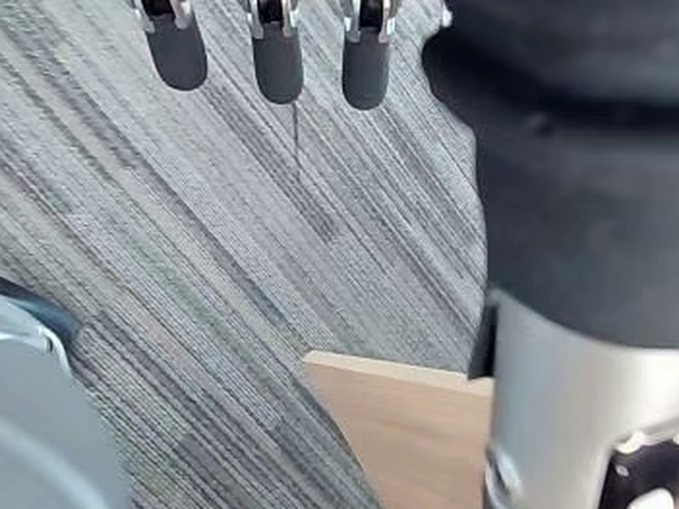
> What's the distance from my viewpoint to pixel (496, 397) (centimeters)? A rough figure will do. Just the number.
7
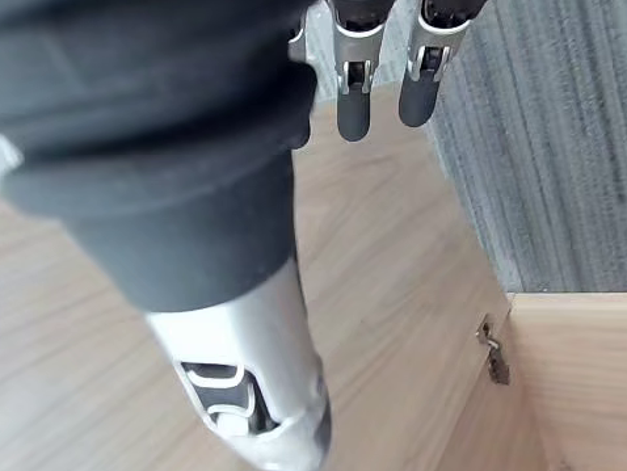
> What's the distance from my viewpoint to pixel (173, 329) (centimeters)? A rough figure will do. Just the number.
6
